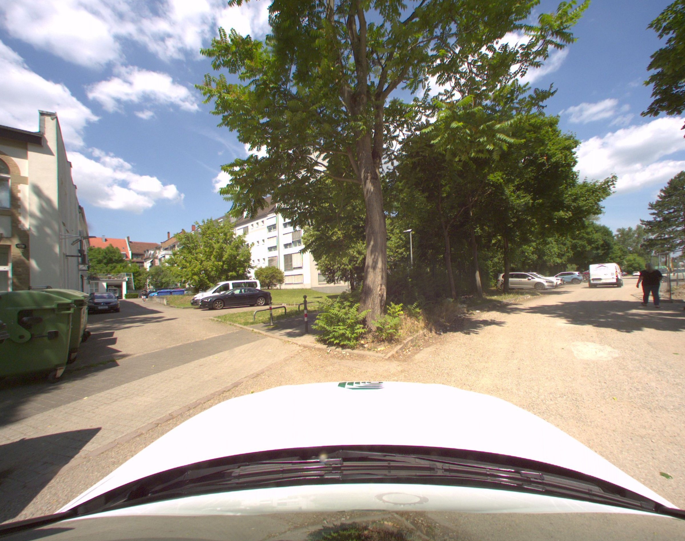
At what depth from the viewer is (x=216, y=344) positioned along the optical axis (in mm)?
6847

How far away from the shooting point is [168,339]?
7.89m

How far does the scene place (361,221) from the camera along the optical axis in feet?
22.9

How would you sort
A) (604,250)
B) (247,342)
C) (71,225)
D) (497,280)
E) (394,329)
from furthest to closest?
(604,250)
(497,280)
(71,225)
(247,342)
(394,329)

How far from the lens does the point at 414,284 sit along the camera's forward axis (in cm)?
931

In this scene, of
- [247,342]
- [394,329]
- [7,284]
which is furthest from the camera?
[7,284]

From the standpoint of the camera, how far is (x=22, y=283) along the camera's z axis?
11673mm

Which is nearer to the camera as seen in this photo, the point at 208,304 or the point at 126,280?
the point at 208,304

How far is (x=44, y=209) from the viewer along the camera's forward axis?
1210 centimetres

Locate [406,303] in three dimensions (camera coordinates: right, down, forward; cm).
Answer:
(196, 99, 835)

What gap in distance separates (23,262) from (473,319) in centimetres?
1730

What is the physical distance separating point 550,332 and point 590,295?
12330 mm

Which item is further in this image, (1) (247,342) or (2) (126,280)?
(2) (126,280)

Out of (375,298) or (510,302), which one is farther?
(510,302)

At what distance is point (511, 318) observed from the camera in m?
8.56

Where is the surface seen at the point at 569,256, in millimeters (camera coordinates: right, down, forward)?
(35926, -2199, 41860)

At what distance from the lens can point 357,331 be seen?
5968 mm

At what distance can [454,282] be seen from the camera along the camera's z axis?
13.6m

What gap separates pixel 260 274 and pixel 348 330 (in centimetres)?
3275

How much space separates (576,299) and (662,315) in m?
6.08

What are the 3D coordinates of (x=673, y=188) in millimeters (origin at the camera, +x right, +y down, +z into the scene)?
(56568, -13833, 44616)

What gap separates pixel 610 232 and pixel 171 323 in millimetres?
79561

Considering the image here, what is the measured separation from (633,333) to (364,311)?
5.99 metres
